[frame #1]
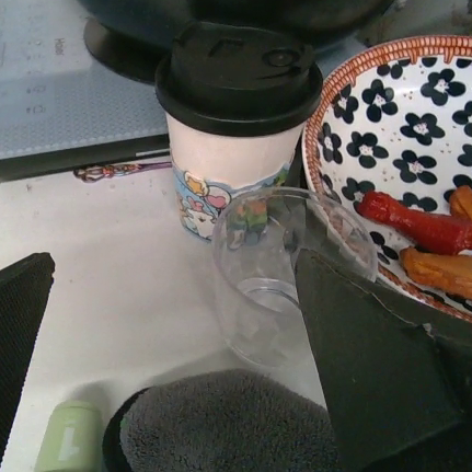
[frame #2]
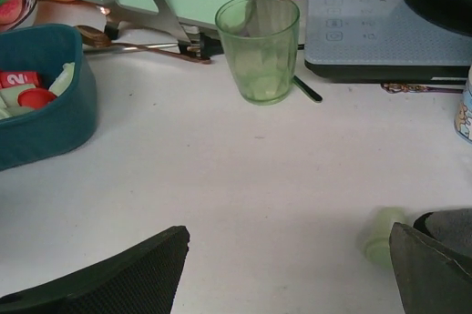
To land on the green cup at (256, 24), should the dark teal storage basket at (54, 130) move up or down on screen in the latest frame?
Up.

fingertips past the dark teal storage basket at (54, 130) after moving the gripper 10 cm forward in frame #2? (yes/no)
No.

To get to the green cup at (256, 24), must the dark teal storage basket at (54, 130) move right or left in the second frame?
Right.

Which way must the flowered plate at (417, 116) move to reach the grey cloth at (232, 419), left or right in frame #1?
Left.

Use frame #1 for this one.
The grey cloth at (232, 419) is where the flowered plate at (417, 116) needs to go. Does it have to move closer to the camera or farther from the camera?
Closer.

